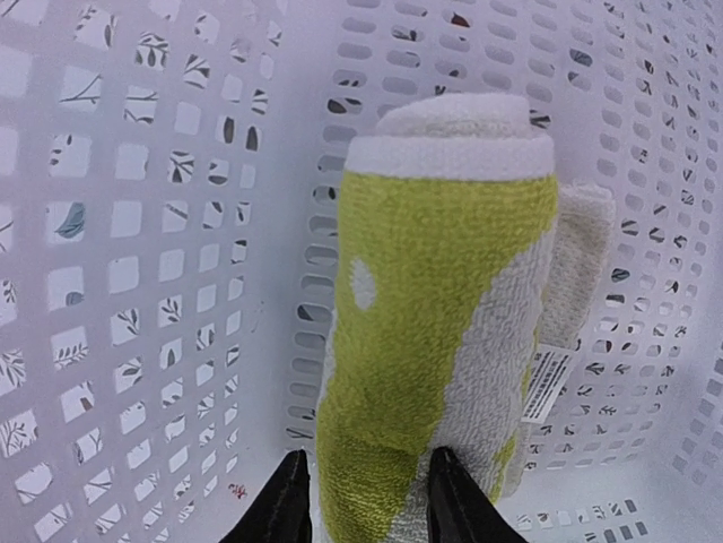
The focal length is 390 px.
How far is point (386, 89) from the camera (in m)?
0.11
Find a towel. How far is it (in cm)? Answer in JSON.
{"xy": [447, 200], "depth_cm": 7.1}
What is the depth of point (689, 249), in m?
0.12
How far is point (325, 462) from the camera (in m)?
0.09
